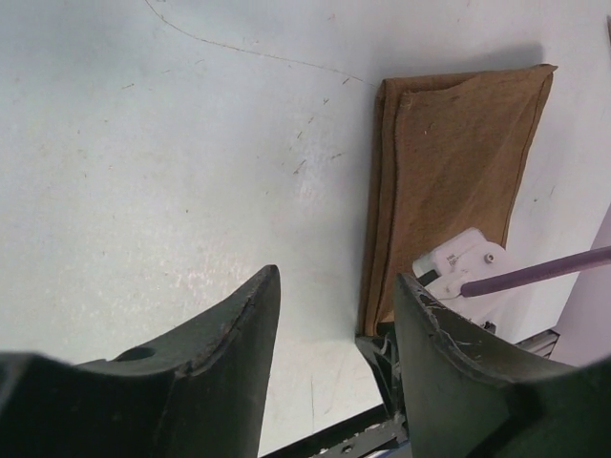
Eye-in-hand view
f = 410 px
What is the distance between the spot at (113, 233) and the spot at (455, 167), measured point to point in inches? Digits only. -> 11
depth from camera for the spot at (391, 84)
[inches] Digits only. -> 11
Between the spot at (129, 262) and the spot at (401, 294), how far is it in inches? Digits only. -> 6
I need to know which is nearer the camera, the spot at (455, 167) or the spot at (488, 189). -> spot at (455, 167)
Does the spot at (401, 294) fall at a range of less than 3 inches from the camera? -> No
